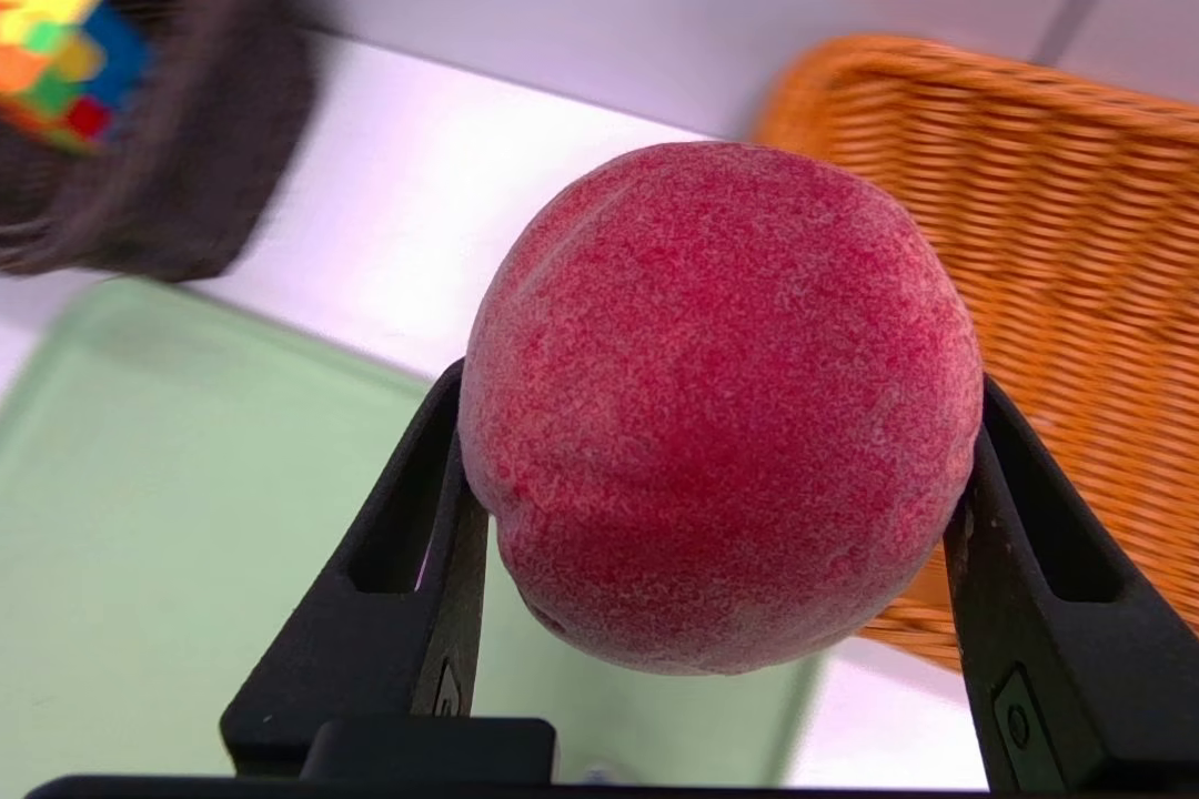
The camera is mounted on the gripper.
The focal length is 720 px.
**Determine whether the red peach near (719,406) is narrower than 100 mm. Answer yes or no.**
yes

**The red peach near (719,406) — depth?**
75 mm

